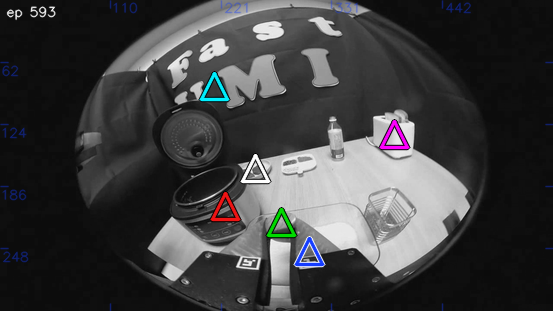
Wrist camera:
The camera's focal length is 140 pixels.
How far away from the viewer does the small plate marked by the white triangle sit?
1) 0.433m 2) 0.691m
2
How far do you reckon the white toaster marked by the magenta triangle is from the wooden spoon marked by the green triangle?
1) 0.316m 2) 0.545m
2
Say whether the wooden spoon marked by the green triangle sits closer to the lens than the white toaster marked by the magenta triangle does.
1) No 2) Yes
2
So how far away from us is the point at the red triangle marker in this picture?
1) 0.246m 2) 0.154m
1
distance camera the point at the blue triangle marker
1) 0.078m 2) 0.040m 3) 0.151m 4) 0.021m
1
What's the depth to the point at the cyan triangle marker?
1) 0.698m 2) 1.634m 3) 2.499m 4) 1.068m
1
